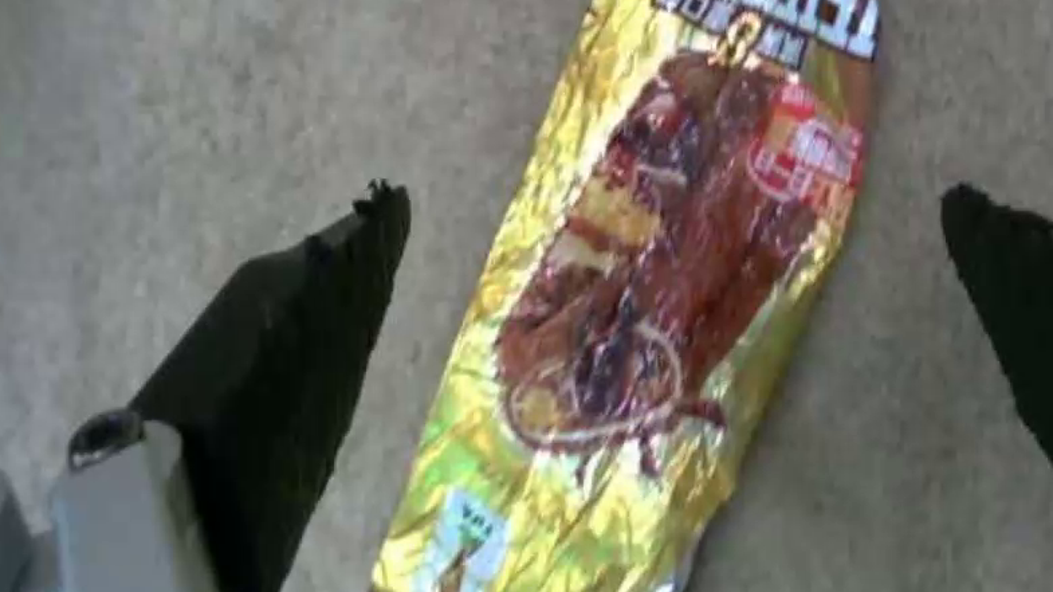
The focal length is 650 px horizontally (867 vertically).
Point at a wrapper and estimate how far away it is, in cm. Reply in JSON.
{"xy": [679, 265], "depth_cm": 14.9}
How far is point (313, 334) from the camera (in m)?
0.090
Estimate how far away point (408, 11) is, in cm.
19.7
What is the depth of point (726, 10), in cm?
14.7
